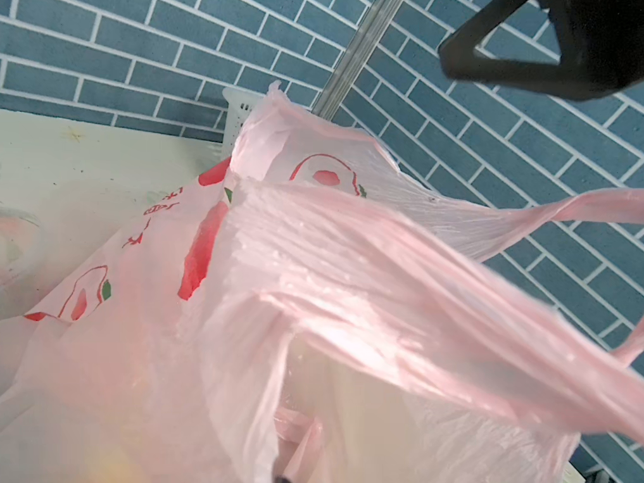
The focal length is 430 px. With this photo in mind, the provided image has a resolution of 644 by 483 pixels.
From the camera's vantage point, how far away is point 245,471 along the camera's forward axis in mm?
80

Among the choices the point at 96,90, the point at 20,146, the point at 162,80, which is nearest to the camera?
the point at 20,146

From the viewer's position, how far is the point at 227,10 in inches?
24.18

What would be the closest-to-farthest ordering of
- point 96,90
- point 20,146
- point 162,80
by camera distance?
point 20,146
point 96,90
point 162,80

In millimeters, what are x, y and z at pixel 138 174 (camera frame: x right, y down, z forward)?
(-242, -81, 528)

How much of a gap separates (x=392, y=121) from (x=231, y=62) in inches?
12.86

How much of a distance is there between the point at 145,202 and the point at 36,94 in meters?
0.20

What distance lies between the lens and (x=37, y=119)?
1.587 ft

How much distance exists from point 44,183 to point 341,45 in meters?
0.59

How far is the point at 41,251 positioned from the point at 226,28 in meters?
0.43

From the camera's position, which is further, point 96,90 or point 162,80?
point 162,80

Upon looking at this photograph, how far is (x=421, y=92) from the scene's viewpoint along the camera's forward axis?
80.1 cm

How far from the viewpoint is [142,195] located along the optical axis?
0.50m

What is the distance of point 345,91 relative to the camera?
2.885 ft

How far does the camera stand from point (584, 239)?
0.68m

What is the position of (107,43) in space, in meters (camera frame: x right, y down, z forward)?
(-0.283, -0.241, 0.526)

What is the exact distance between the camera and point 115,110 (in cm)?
59.2

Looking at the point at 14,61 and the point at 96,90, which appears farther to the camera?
the point at 96,90

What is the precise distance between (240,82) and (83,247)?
1.408ft

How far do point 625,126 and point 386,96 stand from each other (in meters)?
0.37

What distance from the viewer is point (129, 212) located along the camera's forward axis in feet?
1.53

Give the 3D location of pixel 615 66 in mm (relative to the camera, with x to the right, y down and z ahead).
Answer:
(112, -64, 182)
